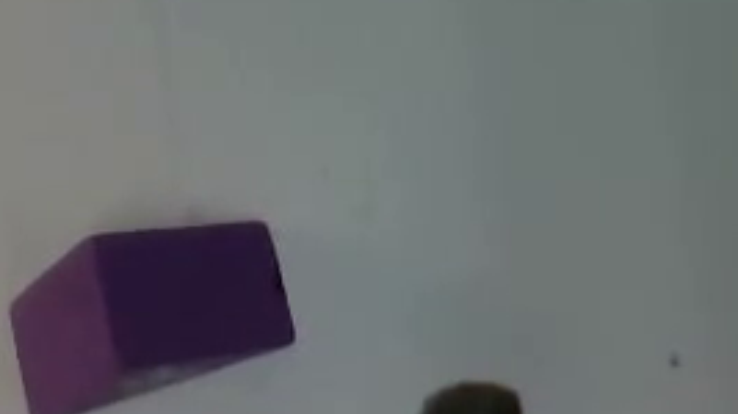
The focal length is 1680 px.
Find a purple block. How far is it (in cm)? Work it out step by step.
Position in the image: (147, 307)
Edge pixels: (17, 348), (277, 262)
Size in the image = √((277 - 17)² + (348 - 262)²) = 274 px
Physical size ≈ 5.8 cm
Distance from the camera = focal length · physical size / size in the image = 1680 · 5.8 / 274 = 35.6 cm
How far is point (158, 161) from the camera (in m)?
0.386
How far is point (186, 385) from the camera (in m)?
0.369
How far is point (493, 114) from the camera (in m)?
0.386
